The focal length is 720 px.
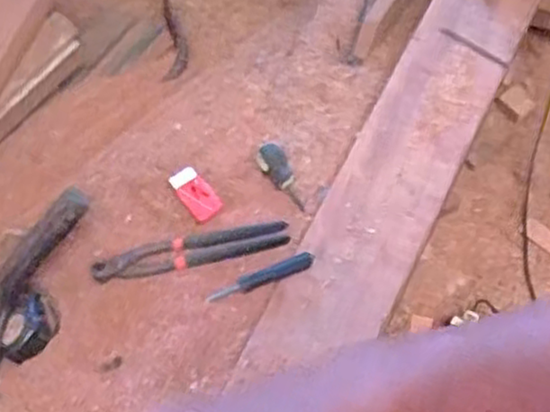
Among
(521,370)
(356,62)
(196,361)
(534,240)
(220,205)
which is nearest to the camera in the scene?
(521,370)

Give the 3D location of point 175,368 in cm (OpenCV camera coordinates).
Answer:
(-10.5, 17.2, 75.8)

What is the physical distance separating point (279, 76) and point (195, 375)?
1.517 feet

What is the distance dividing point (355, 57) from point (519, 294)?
0.822 metres

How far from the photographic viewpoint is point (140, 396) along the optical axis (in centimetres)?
74.5

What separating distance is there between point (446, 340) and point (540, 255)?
4.662 feet

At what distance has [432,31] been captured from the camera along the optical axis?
0.963 meters

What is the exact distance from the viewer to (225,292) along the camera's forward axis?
2.661ft

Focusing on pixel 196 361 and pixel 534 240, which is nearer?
pixel 196 361

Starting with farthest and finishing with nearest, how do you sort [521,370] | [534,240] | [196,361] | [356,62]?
[534,240]
[356,62]
[196,361]
[521,370]

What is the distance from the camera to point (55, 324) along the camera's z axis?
2.748 ft

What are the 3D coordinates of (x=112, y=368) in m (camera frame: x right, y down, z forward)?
(-0.178, 0.179, 0.792)

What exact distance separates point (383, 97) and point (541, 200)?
36.19 inches

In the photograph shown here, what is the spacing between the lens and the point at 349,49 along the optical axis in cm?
101.7

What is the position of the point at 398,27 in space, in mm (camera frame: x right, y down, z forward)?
(174, -252, 1031)

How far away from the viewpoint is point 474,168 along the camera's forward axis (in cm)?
174.6

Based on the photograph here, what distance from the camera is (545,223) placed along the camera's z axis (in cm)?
166.2

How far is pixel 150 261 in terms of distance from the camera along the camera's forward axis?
0.836 meters

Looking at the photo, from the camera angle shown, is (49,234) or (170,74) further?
(170,74)

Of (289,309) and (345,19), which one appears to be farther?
(345,19)

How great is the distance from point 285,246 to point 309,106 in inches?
9.18

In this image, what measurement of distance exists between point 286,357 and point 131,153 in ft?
1.181

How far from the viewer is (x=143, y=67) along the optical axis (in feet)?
3.548
